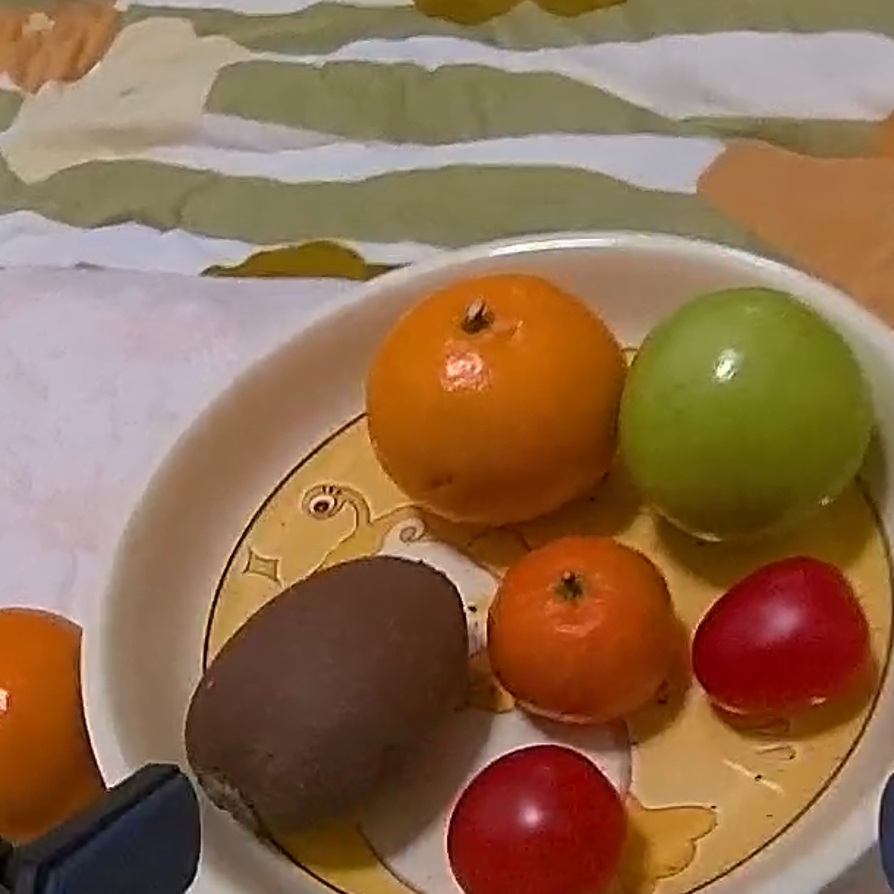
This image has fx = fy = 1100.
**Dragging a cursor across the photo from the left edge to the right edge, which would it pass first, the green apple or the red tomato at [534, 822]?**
the red tomato

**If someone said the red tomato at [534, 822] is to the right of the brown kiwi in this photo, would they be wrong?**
no

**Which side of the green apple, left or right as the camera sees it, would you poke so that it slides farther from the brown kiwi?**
left

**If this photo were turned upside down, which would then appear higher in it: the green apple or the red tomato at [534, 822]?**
the red tomato

